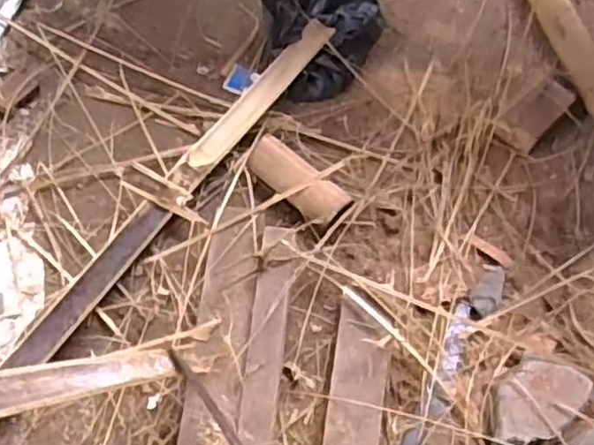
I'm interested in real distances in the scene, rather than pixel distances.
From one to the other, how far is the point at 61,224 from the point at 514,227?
0.566 m

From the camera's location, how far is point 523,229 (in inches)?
35.07

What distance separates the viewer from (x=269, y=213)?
2.807 ft

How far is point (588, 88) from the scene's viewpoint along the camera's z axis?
0.925m

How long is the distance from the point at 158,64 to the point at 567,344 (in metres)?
0.632

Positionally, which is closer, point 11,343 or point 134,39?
point 11,343

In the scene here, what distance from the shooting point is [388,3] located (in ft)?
3.336

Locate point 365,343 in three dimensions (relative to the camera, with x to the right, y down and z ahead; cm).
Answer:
(7.5, 13.4, 76.6)

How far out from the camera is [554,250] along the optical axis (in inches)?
35.28

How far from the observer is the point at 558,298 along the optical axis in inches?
33.22

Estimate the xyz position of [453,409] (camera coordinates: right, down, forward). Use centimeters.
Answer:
(16.7, 19.9, 74.3)

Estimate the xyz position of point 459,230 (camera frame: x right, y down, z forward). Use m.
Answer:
(0.205, 0.010, 0.888)

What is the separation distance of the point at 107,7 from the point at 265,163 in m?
0.352

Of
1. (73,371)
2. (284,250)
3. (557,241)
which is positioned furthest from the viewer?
(557,241)

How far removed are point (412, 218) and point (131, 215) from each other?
0.348 m

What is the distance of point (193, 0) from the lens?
100.9 cm

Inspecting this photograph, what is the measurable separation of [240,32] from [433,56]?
0.270 meters

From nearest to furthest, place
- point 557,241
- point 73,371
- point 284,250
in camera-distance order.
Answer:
point 73,371 → point 284,250 → point 557,241

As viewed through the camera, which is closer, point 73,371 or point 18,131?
point 73,371

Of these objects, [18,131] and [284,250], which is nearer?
[284,250]

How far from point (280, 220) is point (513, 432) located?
0.354 m

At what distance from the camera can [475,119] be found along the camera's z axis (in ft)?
3.010

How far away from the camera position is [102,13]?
38.77 inches
